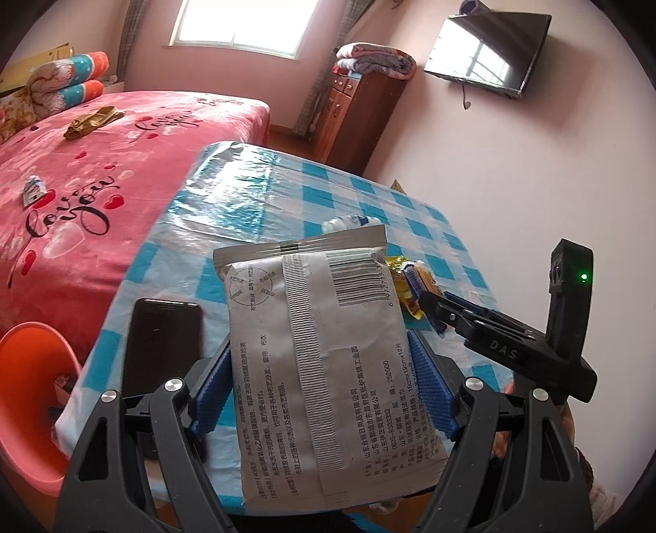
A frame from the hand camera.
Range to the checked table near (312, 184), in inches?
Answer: approximately 18.0 in
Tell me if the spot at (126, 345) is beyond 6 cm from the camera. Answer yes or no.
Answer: yes
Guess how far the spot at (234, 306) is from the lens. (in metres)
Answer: approximately 0.107 m
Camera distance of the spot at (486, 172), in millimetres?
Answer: approximately 742 mm
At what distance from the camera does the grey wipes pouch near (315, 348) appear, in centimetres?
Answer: approximately 9.9 cm
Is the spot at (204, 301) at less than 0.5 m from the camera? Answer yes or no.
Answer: yes
